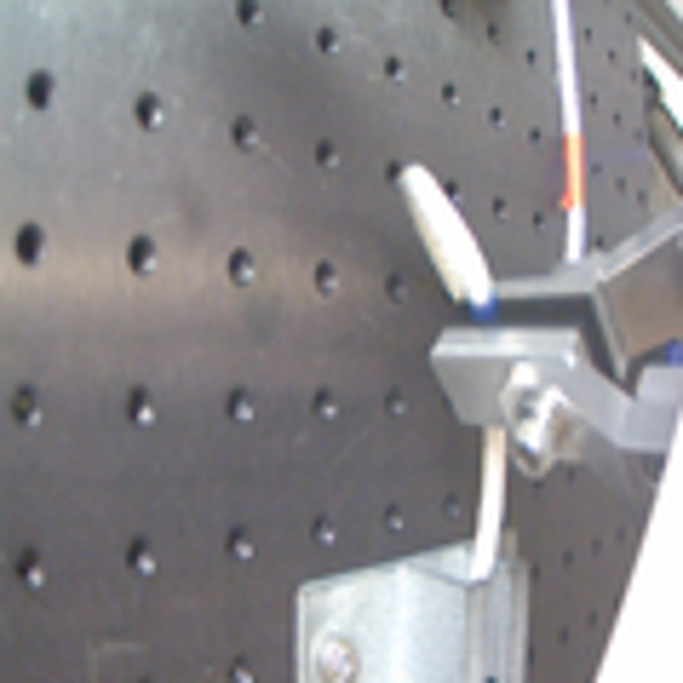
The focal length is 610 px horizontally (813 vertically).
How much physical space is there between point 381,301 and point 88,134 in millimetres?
84

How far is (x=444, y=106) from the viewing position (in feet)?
0.611

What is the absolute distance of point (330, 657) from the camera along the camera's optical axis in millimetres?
146

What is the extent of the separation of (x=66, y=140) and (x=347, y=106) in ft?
0.251

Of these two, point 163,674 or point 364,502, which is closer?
point 163,674

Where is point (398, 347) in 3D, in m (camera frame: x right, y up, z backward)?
(0.016, -0.001, -0.172)

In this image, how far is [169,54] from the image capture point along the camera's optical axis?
131mm

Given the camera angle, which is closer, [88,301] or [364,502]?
[88,301]

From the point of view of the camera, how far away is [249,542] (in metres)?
0.142

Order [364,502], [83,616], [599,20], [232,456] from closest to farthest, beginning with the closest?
[83,616]
[232,456]
[364,502]
[599,20]

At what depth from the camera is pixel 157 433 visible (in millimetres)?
128

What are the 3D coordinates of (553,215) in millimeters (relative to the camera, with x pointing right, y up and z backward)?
(81, 36, -223)

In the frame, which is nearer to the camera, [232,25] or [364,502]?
[232,25]

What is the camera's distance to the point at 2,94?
10.8cm

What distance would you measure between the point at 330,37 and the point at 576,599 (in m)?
0.188

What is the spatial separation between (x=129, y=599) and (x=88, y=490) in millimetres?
20

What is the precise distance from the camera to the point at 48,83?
0.117m

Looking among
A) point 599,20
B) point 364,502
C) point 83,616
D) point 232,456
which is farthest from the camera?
point 599,20

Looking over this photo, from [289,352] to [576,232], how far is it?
0.434 feet

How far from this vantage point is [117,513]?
0.122 meters

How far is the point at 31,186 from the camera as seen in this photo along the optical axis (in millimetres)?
112

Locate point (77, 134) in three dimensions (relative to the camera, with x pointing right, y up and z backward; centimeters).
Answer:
(-5.5, 3.3, -11.8)
